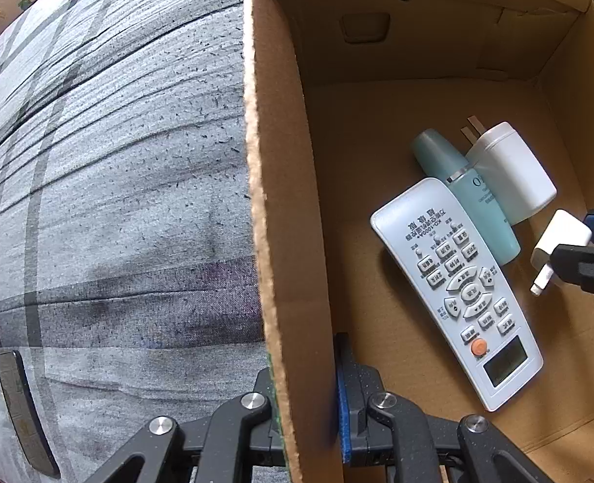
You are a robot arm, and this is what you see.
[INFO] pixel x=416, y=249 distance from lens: 13.8 centimetres
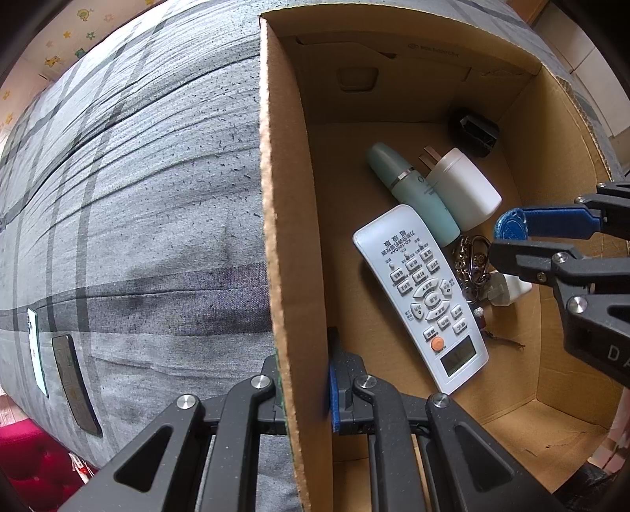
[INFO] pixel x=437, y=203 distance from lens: 14.1 centimetres
